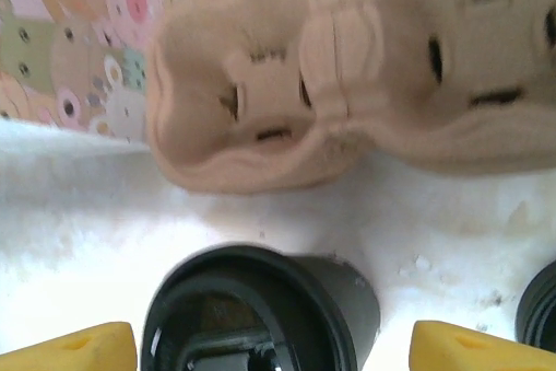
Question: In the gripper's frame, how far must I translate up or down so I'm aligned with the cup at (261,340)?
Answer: down: 4 centimetres

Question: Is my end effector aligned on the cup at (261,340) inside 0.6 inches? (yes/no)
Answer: no

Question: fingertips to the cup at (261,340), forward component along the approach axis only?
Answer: 4 centimetres

